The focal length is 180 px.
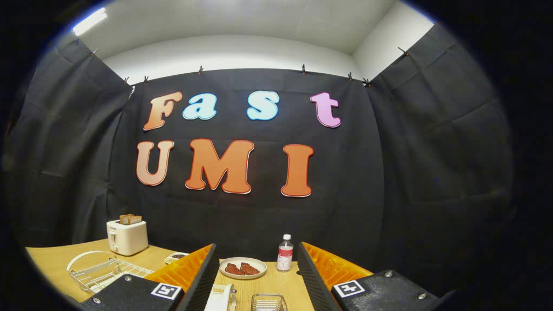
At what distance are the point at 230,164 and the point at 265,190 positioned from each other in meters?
0.23

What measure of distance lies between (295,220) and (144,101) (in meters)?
1.36

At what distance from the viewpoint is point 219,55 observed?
1.23 metres

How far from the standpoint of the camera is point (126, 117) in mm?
891

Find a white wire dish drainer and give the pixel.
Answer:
(104, 273)

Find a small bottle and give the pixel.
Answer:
[285,253]

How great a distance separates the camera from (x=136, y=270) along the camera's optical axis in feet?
1.04

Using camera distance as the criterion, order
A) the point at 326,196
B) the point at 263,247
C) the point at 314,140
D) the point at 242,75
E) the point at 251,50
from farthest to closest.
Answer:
1. the point at 251,50
2. the point at 242,75
3. the point at 314,140
4. the point at 326,196
5. the point at 263,247

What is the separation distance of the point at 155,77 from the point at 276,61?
1017 mm

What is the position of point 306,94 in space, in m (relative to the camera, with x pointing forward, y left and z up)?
(1.054, -0.194, 0.447)

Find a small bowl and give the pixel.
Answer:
[172, 259]

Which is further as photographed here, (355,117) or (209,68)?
(209,68)

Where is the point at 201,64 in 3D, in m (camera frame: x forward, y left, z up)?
(1.171, 0.575, 0.877)

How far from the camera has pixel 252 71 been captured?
1.11 m

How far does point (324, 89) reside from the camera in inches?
42.73

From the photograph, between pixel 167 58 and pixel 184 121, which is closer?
pixel 184 121

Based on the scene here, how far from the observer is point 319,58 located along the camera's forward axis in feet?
4.37

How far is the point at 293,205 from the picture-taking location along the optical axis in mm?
819

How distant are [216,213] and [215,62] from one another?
1303 millimetres

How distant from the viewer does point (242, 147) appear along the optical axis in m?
0.90
